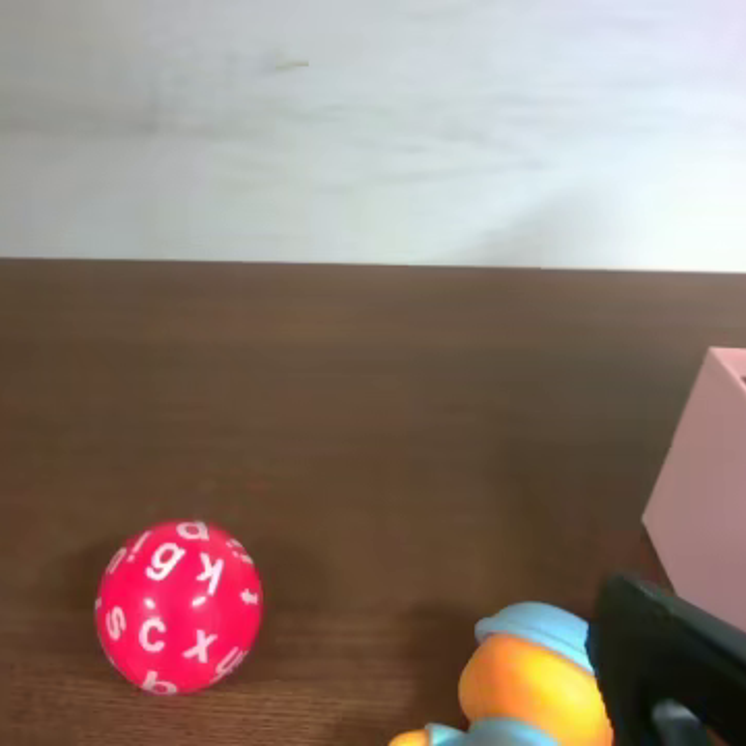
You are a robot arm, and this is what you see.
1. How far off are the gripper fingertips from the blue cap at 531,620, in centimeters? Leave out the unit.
17.6
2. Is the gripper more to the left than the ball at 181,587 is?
no
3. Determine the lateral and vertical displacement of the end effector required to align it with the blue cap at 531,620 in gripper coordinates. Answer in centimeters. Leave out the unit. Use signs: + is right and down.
[9.0, 11.0]
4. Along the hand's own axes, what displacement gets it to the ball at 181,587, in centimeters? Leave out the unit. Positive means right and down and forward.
[-3.4, 10.1, 11.1]
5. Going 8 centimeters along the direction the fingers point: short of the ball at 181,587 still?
yes
